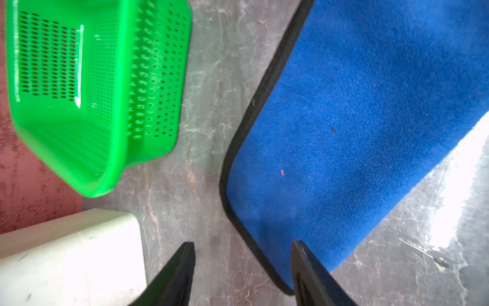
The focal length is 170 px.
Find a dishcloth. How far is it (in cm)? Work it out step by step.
Location: (357, 118)
Opposite edges: (280, 42), (420, 180)
Apparent size = √((420 − 280)² + (180 − 42)²) = 197 px
Physical size ≈ 15.5 cm
Depth = focal length × physical size / apparent size = 170 × 15.5 / 197 = 13.4 cm
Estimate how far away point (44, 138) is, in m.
0.242
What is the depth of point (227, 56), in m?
0.198
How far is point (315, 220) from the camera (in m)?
0.155
